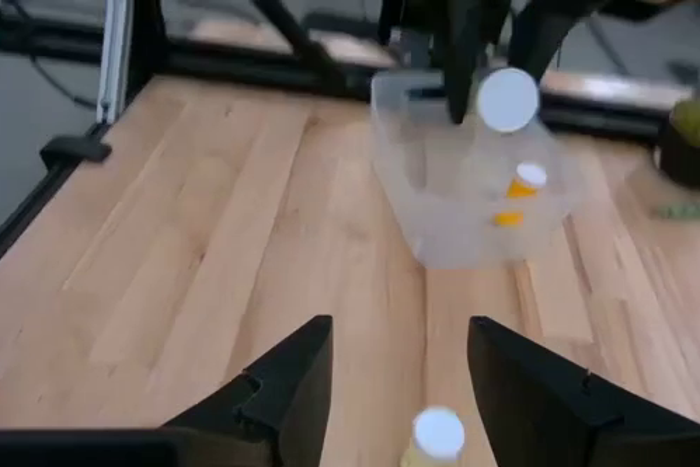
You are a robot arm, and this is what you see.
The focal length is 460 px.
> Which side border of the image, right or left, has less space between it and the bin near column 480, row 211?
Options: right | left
right
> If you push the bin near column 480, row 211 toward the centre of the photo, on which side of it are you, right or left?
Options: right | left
right
